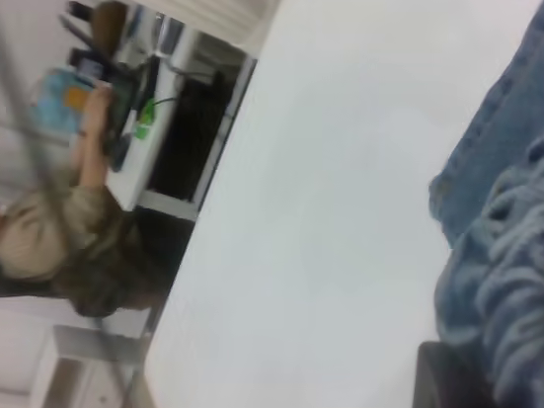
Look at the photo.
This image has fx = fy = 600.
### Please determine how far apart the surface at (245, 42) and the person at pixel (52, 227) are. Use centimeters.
It comes to 122.4cm.

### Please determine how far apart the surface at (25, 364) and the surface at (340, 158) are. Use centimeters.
It comes to 322.2cm.

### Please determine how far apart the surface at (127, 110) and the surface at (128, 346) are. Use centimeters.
It comes to 173.4cm.

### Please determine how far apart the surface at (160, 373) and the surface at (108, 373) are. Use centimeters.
It comes to 262.5cm.

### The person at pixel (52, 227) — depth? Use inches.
74.4in.

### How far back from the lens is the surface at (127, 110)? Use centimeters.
189.2cm from the camera.

